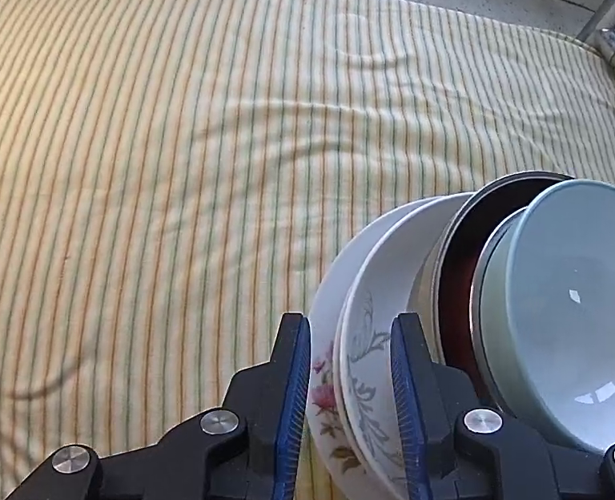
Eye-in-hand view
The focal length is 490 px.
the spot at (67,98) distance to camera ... 28.7 centimetres
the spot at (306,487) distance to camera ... 22.6 centimetres
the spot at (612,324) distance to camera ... 16.7 centimetres
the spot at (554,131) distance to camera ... 35.7 centimetres
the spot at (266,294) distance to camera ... 26.5 centimetres
